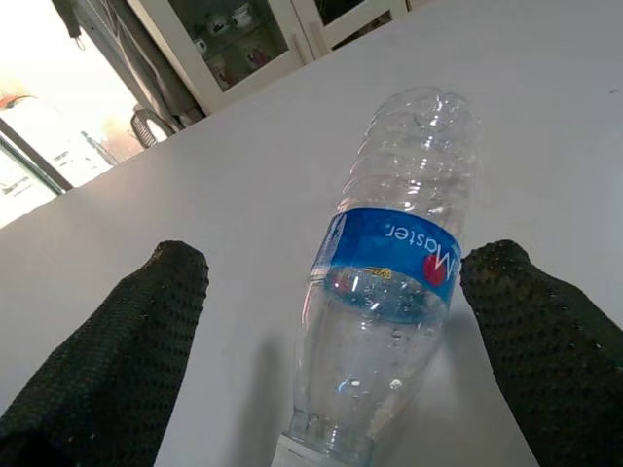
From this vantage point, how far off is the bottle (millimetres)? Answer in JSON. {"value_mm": 122}
